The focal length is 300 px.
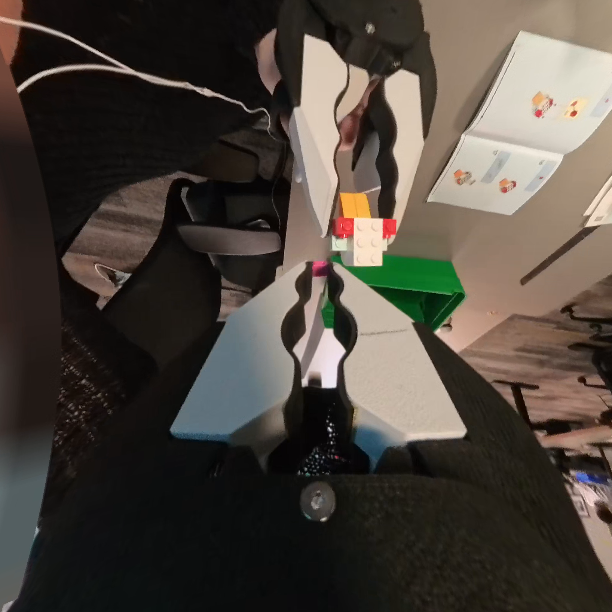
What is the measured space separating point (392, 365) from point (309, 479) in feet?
0.121

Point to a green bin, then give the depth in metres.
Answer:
[409,286], 0.615 metres

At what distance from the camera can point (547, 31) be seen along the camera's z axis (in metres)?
0.325

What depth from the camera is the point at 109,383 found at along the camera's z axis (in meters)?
0.259

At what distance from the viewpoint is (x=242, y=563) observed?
46mm

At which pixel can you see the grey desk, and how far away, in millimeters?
(467, 11), 318 millimeters

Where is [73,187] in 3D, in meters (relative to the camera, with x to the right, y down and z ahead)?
(-0.201, -0.104, 0.267)

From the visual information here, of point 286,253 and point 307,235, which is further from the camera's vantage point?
point 286,253

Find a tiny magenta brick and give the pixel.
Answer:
(320, 269)

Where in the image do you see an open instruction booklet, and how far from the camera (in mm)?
(537, 123), 396 mm

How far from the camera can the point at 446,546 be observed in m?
0.046

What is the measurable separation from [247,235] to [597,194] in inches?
26.68

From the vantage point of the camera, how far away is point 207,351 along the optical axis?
0.289 ft

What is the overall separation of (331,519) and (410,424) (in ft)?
0.086

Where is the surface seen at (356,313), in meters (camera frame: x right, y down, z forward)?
(0.017, 0.002, 0.099)

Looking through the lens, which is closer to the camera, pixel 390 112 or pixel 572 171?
pixel 390 112

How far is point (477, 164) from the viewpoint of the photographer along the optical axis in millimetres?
463

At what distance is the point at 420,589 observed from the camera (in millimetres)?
42

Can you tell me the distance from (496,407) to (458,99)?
48.1 cm

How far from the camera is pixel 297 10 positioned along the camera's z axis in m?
0.149

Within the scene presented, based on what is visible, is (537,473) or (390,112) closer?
(537,473)
